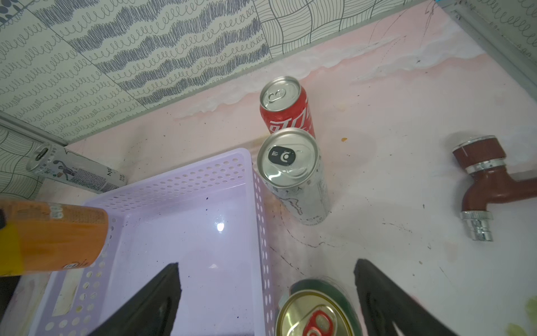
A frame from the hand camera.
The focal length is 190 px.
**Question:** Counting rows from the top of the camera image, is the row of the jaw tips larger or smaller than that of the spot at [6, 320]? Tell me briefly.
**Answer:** The row number is smaller for the jaw tips.

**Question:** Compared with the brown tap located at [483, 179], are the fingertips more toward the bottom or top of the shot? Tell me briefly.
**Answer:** The fingertips are closer to the bottom edge than the brown tap located at [483, 179].

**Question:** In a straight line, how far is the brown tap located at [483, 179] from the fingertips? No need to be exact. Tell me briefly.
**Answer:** Approximately 0.27 meters.

